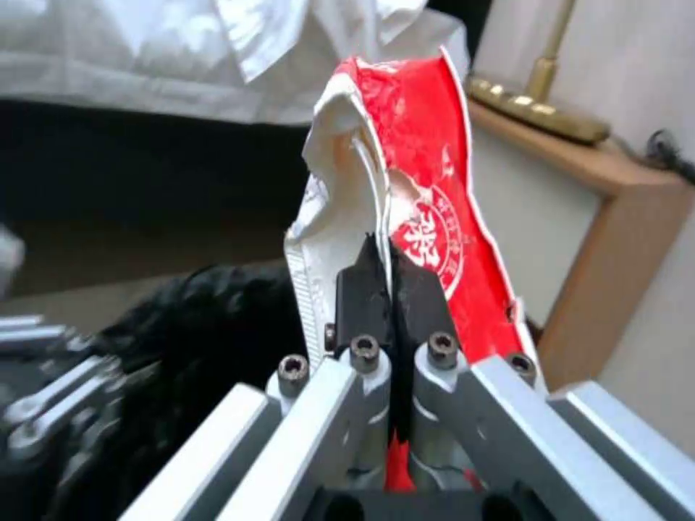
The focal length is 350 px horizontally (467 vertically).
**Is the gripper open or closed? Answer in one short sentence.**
The gripper is closed, with its black fingertips pinched together.

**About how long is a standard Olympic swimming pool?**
50 metres

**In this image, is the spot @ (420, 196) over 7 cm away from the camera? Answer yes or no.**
Yes.

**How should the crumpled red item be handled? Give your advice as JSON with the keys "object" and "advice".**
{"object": "crumpled red packaging", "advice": "Keep a firm pinch on it and move it slowly, as it looks torn and could drop any bits left inside."}

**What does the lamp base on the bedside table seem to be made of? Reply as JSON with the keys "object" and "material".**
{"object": "lamp base", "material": "shiny gold-coloured metal, possibly brass"}

